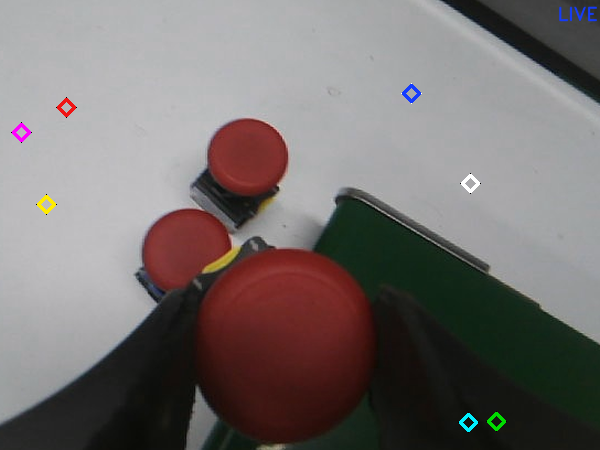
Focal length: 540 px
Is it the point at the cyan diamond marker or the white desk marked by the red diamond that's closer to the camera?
point at the cyan diamond marker
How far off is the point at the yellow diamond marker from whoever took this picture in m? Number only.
0.293
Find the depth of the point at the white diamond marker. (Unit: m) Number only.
0.362
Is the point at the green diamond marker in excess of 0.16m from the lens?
no
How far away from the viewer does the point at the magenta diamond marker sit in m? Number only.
0.299
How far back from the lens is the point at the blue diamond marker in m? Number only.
0.369
